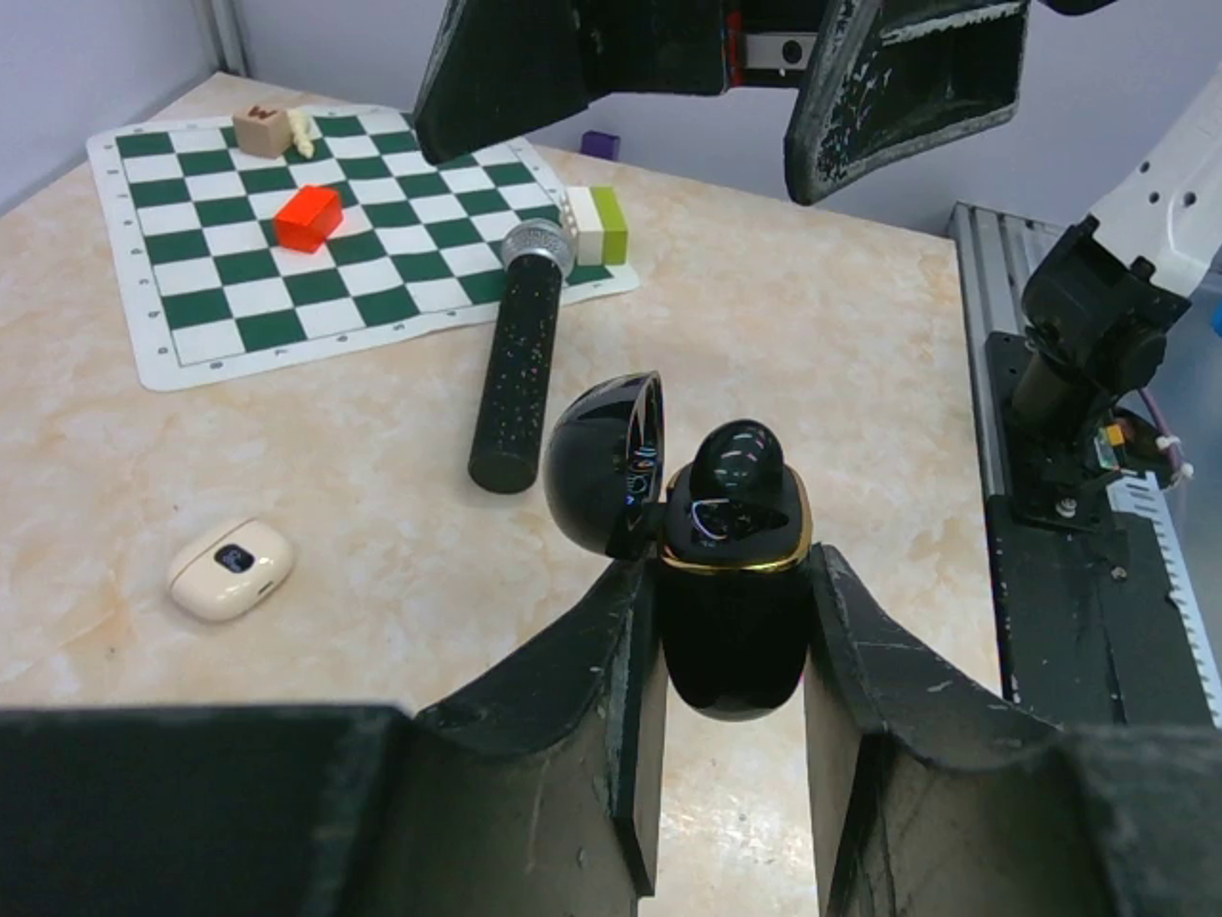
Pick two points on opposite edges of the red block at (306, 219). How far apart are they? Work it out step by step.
Actual size ≈ 5.5 cm
Edges: (285, 245), (333, 189)
Apparent size = sqrt((333 - 285)^2 + (245 - 189)^2) = 74 px
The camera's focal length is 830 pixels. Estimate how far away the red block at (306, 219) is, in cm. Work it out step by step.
Depth = focal length * actual size / apparent size = 830 * 5.5 / 74 = 61.7 cm
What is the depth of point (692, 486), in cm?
12.6
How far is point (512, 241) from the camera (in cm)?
58.5
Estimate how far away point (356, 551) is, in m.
0.440
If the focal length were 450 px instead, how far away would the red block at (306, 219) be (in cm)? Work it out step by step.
Depth = focal length * actual size / apparent size = 450 * 5.5 / 74 = 33.4 cm
